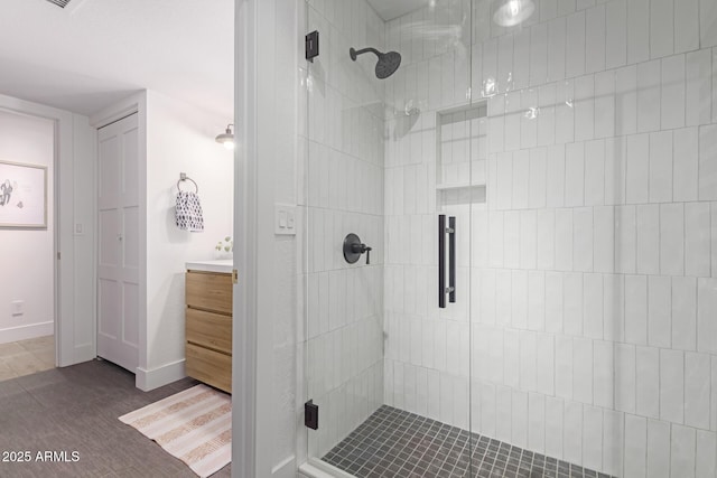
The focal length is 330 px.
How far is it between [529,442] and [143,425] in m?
2.08

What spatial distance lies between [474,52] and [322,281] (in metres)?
1.22

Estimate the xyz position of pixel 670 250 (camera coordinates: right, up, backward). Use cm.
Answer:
(116, -4, -123)

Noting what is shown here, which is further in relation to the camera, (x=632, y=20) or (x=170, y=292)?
(x=170, y=292)

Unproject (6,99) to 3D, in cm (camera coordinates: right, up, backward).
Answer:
(-276, 110, -259)

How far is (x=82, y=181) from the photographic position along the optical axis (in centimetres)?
301

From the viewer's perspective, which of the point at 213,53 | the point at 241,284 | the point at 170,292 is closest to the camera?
the point at 241,284

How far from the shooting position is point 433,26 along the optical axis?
4.81ft

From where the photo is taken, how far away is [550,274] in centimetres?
146

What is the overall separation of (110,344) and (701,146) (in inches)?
160

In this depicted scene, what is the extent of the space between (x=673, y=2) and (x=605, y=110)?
15.8 inches

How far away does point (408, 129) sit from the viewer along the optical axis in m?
1.54

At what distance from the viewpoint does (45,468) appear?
159 centimetres

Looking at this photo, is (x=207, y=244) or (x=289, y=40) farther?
(x=207, y=244)

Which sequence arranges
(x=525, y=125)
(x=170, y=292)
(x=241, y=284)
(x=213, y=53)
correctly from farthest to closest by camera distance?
(x=170, y=292) → (x=213, y=53) → (x=525, y=125) → (x=241, y=284)

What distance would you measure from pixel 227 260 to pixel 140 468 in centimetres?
165

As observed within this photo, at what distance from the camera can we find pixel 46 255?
3.80 meters

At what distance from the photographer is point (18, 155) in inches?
139

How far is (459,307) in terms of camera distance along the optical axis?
1522 millimetres

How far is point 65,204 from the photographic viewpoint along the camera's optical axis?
9.50ft

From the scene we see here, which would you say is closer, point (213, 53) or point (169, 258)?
point (213, 53)

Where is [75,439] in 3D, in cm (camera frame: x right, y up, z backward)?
(-155, -110, -182)

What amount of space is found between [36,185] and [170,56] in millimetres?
2979
